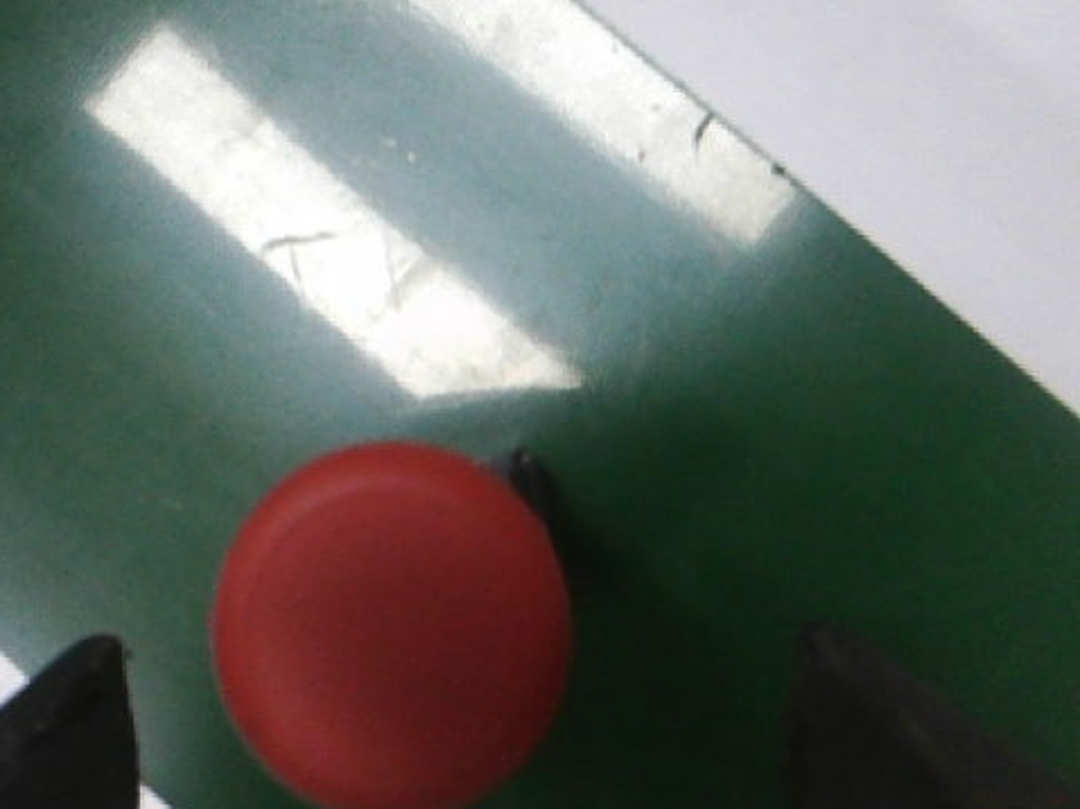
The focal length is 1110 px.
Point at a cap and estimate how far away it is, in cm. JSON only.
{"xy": [392, 631], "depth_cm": 10.8}
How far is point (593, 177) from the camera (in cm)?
18.9
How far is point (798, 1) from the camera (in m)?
0.260
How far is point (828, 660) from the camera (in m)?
0.106
